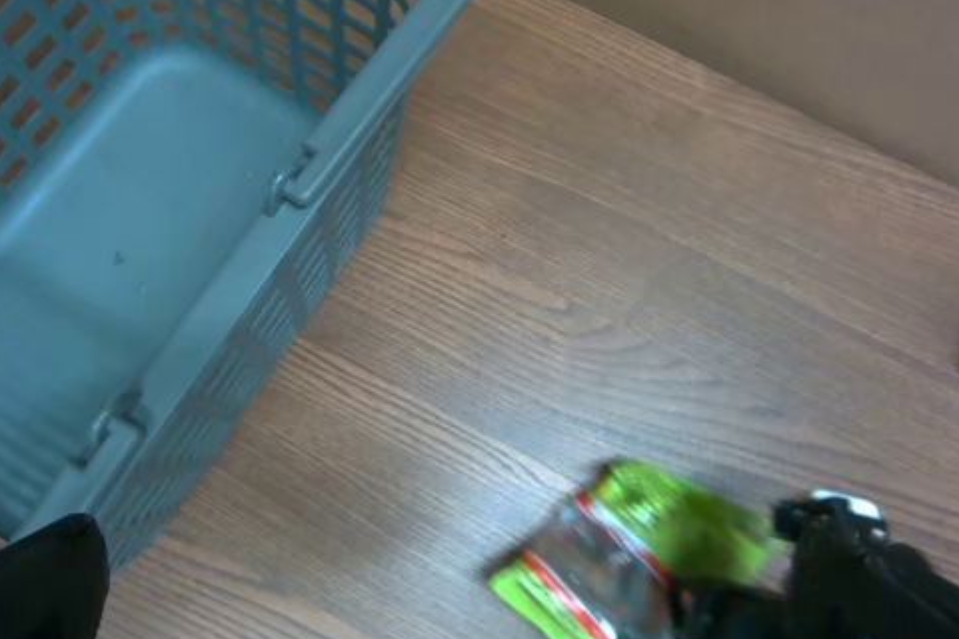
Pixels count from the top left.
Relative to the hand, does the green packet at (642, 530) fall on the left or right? Right
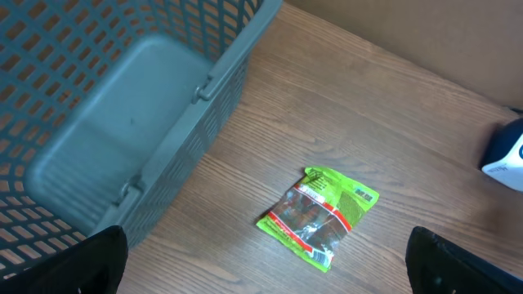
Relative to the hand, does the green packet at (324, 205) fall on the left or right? Right
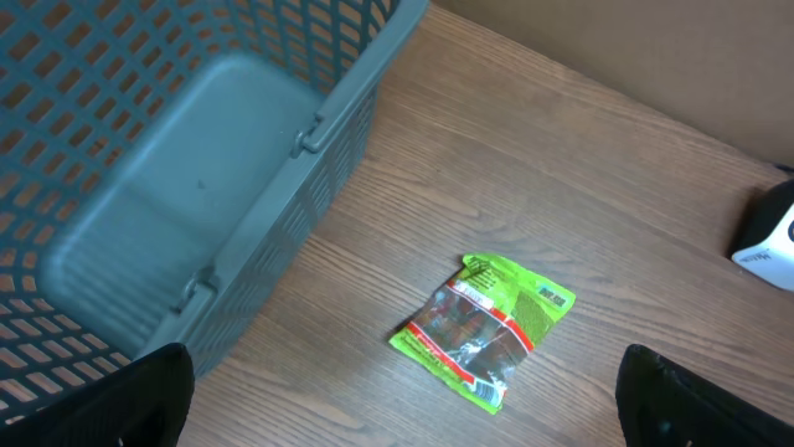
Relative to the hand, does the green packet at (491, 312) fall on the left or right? Right
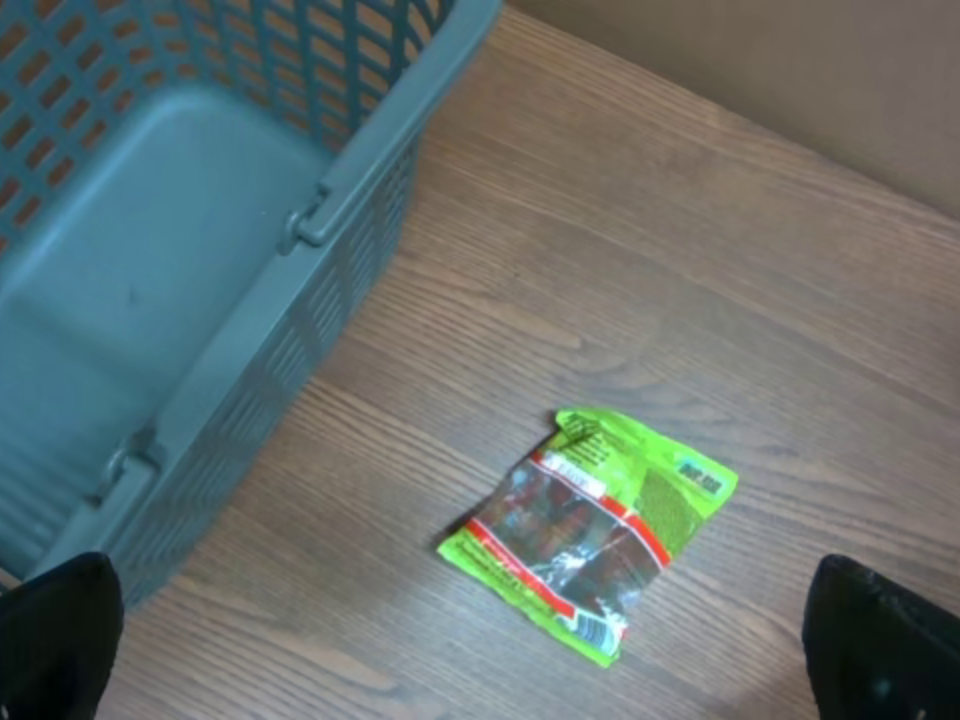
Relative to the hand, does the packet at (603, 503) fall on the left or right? Right
